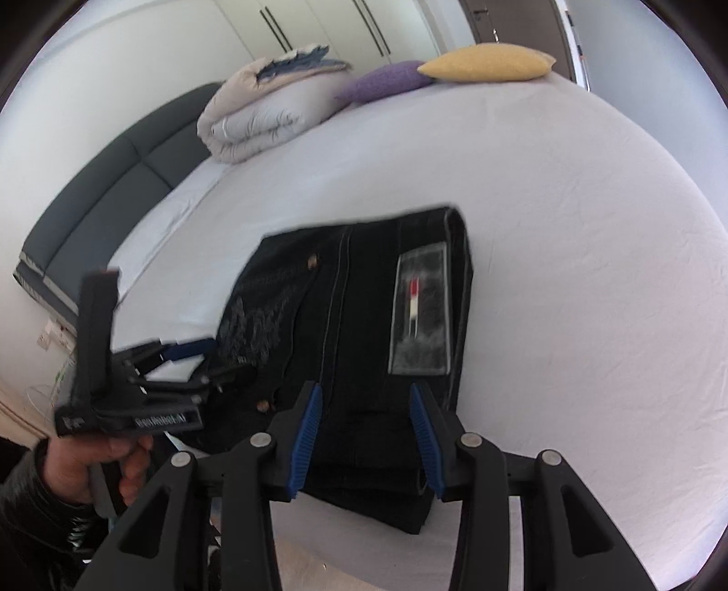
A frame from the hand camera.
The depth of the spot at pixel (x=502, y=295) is 18.3 centimetres.
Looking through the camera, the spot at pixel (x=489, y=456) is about 6.8 centimetres away.
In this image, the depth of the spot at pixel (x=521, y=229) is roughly 20.8 centimetres.
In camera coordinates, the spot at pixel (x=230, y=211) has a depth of 62.3 centimetres.
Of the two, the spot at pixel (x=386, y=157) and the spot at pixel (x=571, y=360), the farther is the spot at pixel (x=386, y=157).
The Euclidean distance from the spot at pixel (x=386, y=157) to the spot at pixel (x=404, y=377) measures 39.0 centimetres.
